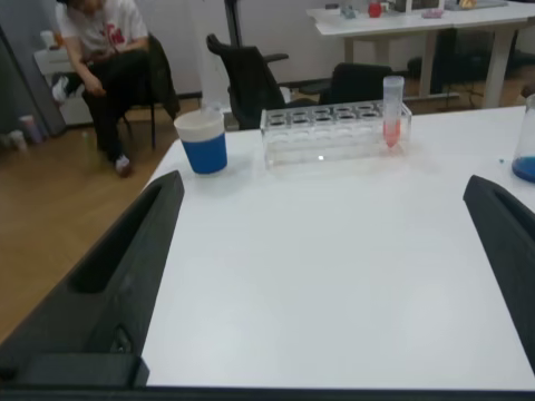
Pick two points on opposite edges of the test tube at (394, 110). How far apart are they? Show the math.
True span: about 10.8 cm
Edge pixels: (394, 76), (394, 145)
Span in the image = 145 - 76 = 69 px
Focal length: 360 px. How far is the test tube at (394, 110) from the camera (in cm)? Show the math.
Distance from the camera = focal length * true span / span in the image = 360 * 10.8 / 69 = 56.3 cm
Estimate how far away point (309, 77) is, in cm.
345.1
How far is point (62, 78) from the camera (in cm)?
197.8
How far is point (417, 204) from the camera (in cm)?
47.5
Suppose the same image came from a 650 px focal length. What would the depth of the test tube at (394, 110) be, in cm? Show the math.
Distance from the camera = focal length * true span / span in the image = 650 * 10.8 / 69 = 101.7 cm
